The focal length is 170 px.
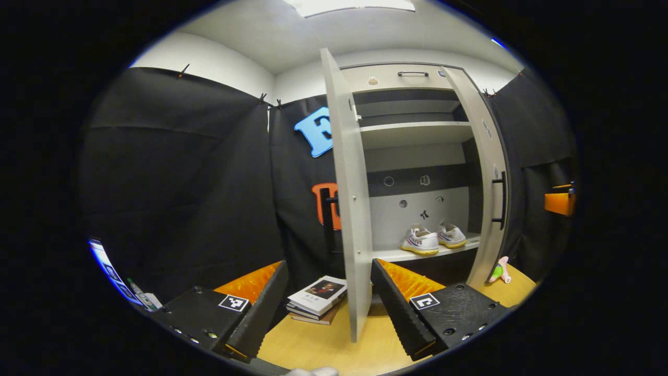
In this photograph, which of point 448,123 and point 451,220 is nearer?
point 448,123

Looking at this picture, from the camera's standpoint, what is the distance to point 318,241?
94.8 centimetres

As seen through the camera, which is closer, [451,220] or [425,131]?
[425,131]

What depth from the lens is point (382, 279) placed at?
0.112 m

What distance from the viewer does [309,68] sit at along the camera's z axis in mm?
1319

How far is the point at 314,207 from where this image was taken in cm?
96.4

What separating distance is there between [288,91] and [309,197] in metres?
1.288

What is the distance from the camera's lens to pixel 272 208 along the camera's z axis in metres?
0.921

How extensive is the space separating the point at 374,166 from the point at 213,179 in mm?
713

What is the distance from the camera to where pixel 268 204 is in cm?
90.1

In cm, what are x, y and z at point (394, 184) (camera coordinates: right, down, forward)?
(26.3, -2.5, 66.5)

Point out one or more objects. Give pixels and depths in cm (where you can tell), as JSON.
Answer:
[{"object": "grey shoe cabinet", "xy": [396, 78], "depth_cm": 39.3}, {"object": "small pink-and-green toy", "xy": [500, 270]}, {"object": "pale wooden floor", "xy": [313, 344]}]

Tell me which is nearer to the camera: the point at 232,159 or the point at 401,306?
the point at 401,306

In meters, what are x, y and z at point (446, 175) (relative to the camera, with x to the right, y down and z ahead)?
(0.493, -0.069, 0.597)

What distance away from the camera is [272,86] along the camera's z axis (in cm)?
139.6

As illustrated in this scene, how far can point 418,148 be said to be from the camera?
62.7cm

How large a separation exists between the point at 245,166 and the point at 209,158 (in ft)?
0.705

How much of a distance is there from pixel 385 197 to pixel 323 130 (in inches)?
22.89
